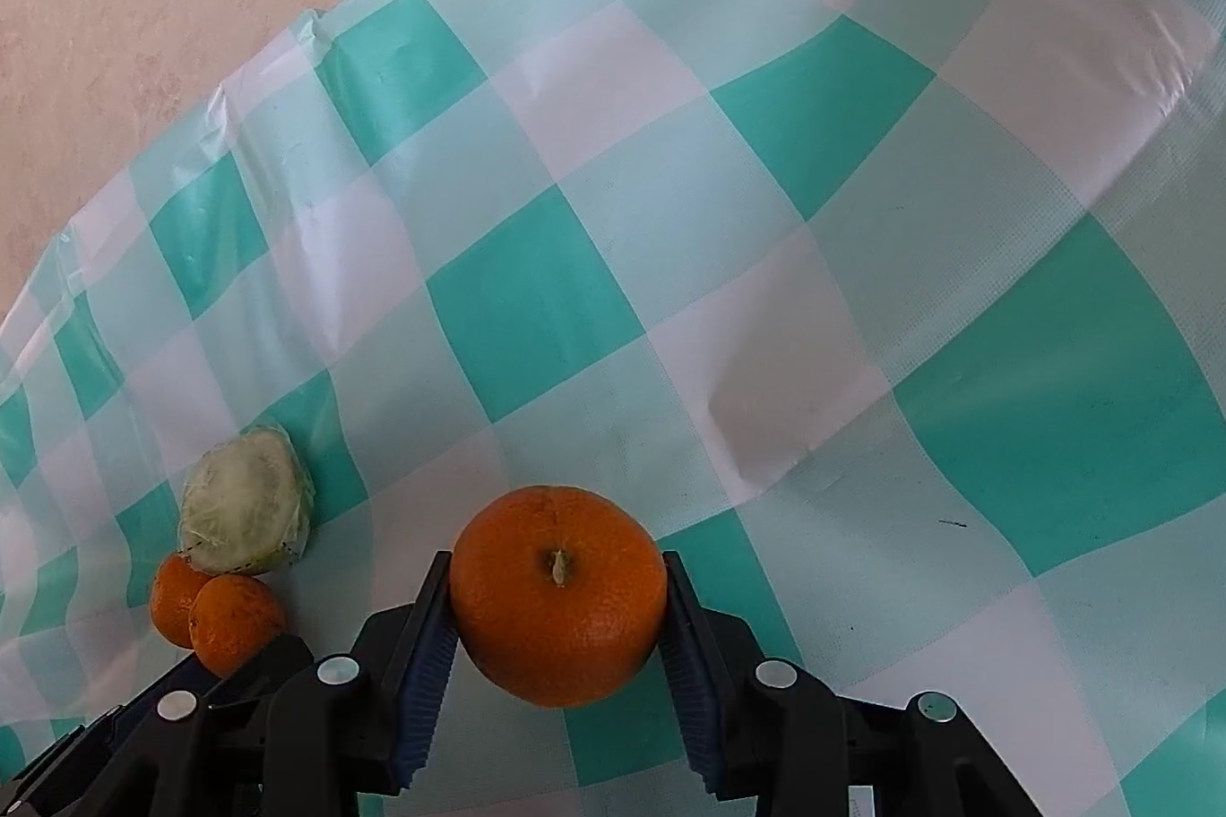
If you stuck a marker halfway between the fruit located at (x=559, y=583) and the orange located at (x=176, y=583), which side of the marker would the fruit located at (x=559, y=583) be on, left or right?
right
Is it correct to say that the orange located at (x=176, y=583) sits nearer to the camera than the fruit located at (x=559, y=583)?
no
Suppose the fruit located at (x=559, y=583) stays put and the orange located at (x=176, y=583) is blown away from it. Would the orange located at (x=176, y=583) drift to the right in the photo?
no
